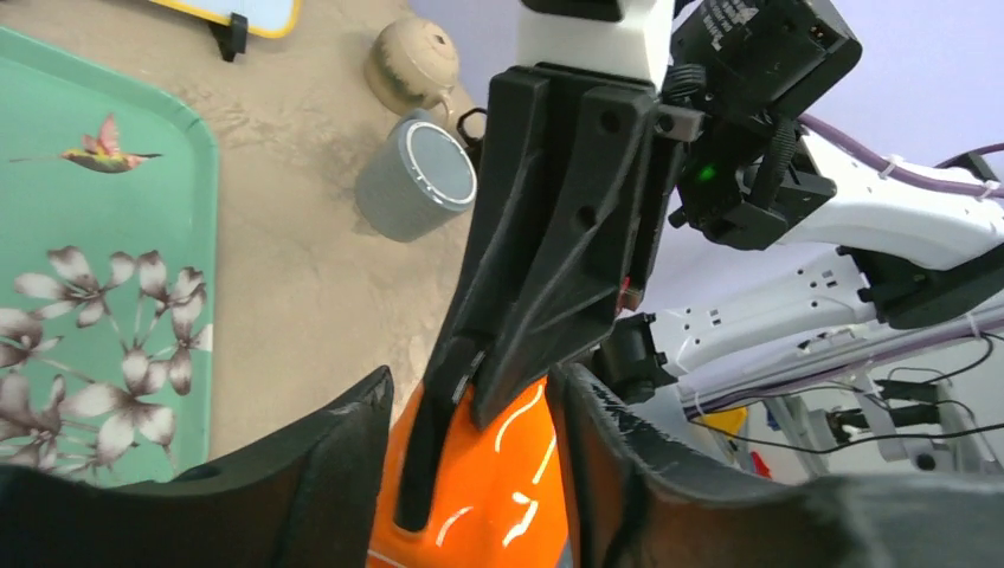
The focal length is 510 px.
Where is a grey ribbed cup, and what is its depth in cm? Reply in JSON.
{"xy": [416, 184], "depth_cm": 46.1}
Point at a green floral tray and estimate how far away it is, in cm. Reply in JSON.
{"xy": [109, 170], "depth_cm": 33.8}
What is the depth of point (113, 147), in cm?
34.6
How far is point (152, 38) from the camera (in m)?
0.405
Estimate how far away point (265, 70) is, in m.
0.485
